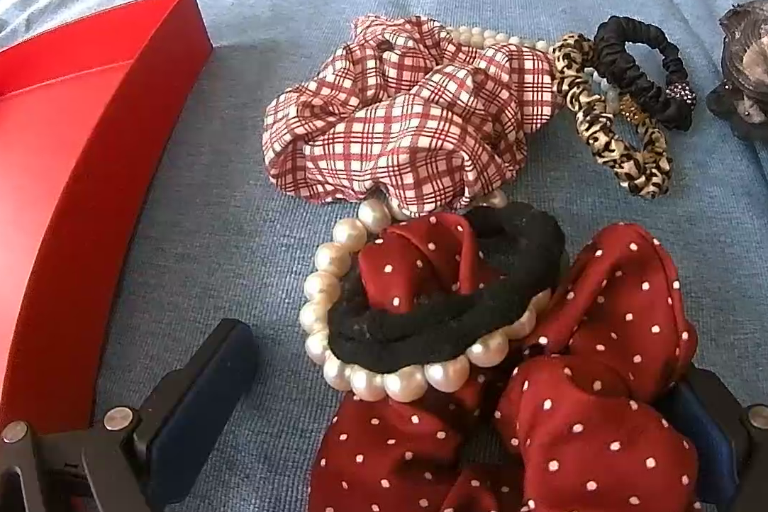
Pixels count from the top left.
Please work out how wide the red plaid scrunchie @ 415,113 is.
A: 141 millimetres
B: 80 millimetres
B

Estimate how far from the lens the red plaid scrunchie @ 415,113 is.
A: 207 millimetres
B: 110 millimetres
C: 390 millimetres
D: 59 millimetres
B

